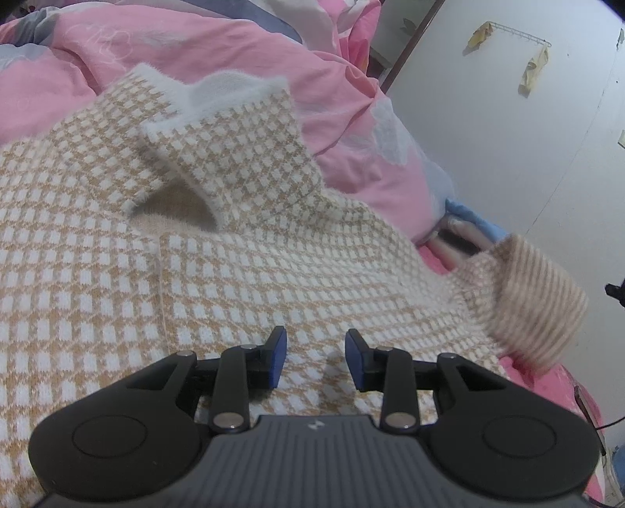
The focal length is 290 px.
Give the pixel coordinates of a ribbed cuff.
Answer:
[539,301]

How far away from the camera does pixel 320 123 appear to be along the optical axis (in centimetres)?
28.0

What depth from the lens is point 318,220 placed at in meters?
0.242

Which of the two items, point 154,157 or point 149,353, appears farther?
point 154,157

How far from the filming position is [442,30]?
1.312m

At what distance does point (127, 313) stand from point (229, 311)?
53 millimetres

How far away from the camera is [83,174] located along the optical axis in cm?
13.5

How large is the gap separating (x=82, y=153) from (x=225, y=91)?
122 millimetres

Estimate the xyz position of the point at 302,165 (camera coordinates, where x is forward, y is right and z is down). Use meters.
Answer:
(0.231, -0.010, -0.083)

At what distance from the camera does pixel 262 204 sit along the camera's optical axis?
211 mm

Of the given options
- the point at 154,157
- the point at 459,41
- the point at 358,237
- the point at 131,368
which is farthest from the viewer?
the point at 459,41

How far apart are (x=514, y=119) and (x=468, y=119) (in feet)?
0.876

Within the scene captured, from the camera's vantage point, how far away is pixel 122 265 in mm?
128

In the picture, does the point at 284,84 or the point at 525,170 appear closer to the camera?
the point at 284,84

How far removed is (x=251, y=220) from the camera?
0.204 metres

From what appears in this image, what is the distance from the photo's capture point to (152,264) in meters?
0.142

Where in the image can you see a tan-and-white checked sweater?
(274, 281)

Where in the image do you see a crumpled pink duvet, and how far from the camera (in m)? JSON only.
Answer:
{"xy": [195, 43], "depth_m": 0.221}

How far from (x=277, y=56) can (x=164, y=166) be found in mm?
197

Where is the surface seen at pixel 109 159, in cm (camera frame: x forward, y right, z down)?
(14.9, -13.7, -7.1)
